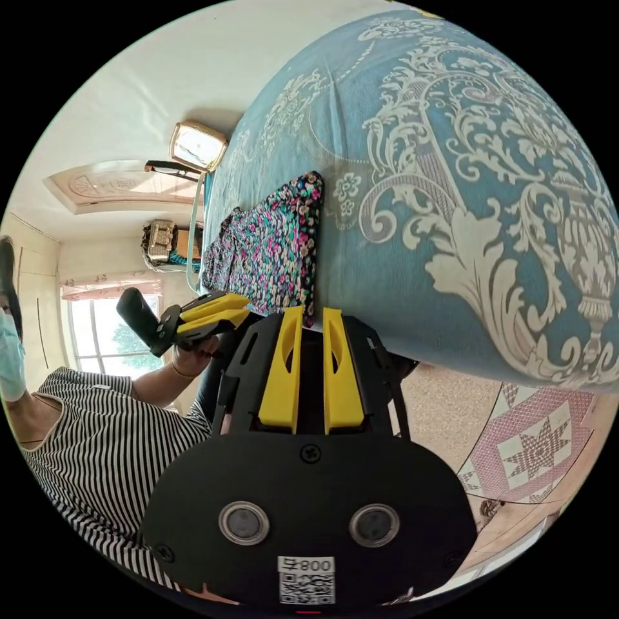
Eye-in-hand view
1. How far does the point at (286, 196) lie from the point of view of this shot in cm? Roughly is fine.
22 cm
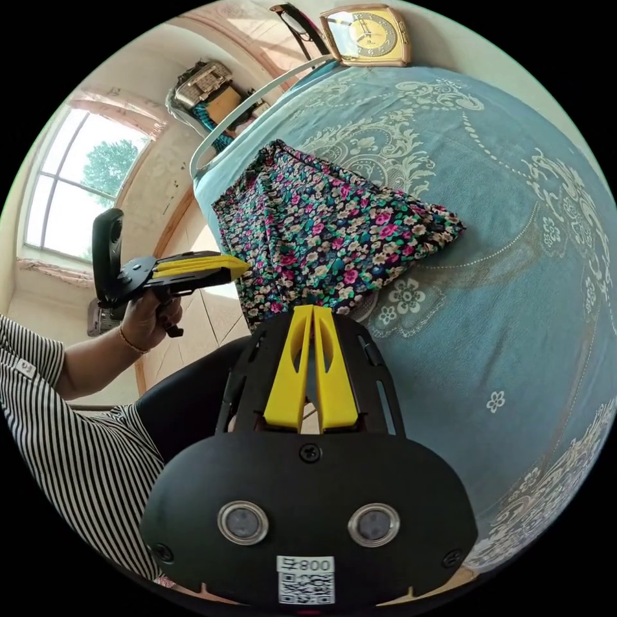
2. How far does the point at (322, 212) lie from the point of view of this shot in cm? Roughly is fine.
21 cm
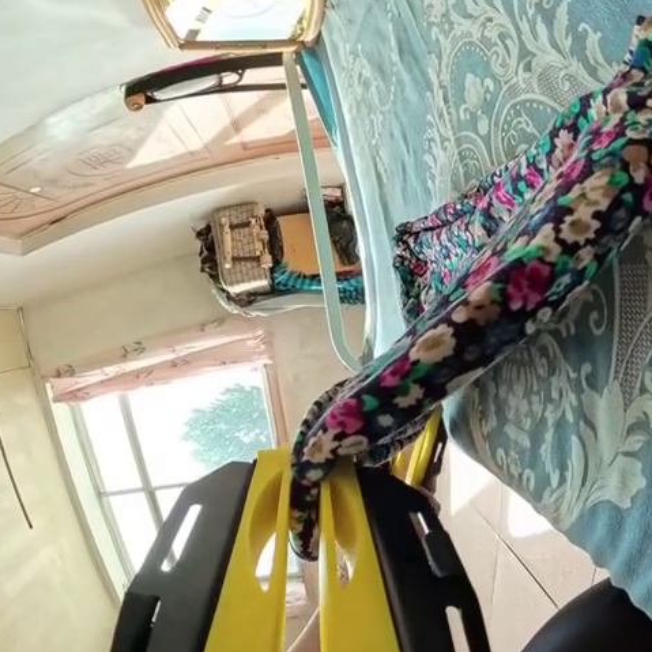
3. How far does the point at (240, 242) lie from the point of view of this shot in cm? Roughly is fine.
209 cm
